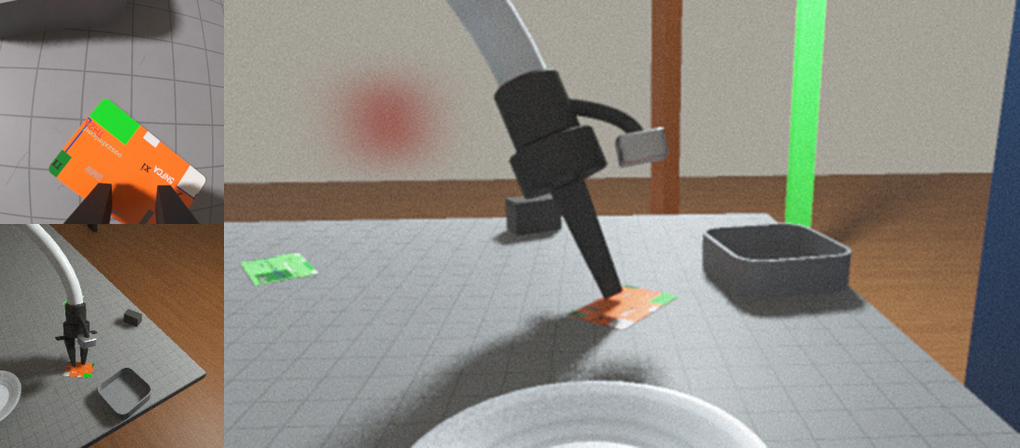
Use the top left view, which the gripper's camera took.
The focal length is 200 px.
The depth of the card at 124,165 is 11 cm.
